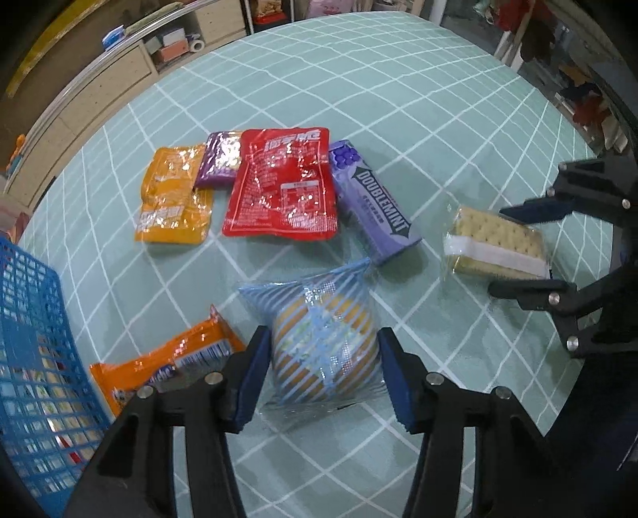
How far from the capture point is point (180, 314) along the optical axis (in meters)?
0.109

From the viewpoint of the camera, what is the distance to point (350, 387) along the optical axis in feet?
0.301

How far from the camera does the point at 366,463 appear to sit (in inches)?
3.54

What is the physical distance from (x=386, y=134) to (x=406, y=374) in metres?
0.141

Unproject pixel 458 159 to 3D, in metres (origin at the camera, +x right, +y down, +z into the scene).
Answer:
(0.093, -0.074, 0.136)

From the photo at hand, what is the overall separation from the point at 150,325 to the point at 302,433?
96 millimetres

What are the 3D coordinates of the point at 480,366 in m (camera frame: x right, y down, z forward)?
(0.083, 0.052, 0.102)

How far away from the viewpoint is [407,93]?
154 mm

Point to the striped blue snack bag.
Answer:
(325, 345)

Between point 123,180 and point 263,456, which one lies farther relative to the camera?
point 123,180

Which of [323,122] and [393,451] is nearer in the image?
[393,451]

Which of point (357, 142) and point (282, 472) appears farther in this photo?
point (357, 142)

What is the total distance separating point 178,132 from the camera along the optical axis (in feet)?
0.465

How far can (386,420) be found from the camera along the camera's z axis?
96mm

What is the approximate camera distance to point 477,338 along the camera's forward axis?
106 millimetres

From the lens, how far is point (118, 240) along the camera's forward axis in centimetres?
11.9

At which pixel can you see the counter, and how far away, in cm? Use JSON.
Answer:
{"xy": [399, 100], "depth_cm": 15.1}

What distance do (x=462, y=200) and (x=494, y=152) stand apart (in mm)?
71

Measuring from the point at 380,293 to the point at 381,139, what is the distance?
98 mm
